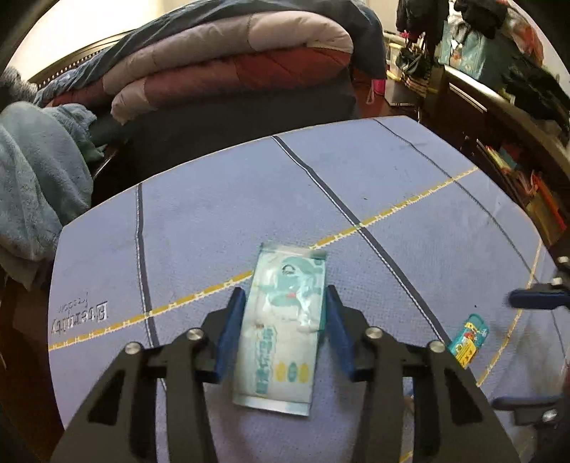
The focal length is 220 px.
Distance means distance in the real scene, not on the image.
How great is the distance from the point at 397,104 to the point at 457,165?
1891 millimetres

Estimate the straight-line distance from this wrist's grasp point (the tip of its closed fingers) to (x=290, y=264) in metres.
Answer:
0.019

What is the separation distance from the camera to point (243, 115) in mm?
372

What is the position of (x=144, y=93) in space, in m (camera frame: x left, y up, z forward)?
(0.303, 0.307, 0.321)

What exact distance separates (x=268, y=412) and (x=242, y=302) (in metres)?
0.064

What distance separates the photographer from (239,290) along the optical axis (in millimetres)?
115

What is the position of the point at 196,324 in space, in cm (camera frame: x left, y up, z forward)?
(5.4, -5.4, 11.8)

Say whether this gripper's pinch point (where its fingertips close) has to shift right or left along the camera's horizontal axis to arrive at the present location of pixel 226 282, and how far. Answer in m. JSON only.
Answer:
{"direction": "left", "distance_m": 0.038}

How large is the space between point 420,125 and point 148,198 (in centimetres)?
41.2

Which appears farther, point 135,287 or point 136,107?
point 136,107

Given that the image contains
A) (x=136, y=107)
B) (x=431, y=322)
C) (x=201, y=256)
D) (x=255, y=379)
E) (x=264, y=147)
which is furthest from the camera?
(x=136, y=107)

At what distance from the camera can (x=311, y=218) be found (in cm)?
16.5

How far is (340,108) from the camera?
35.1cm

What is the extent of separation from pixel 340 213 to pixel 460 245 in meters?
0.115

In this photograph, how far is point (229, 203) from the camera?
176 millimetres

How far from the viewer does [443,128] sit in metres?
0.901

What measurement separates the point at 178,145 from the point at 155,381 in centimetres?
49.8

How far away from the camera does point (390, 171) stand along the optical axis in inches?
7.95

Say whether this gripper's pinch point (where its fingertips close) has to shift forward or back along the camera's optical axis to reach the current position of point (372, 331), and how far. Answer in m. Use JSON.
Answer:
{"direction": "back", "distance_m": 0.054}

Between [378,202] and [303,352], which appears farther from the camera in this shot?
[378,202]

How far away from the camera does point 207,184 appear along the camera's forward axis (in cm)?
19.2

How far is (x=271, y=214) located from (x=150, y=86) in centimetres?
43.4

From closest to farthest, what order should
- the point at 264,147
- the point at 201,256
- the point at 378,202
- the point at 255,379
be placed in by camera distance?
the point at 255,379 < the point at 201,256 < the point at 378,202 < the point at 264,147

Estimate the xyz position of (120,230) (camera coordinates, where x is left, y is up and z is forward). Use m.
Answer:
(0.155, 0.006, 0.163)

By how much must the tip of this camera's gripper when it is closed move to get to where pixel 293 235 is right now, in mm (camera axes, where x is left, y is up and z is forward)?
(-6, 36, 26)

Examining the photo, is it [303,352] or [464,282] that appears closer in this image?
[303,352]

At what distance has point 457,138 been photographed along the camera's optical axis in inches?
30.83
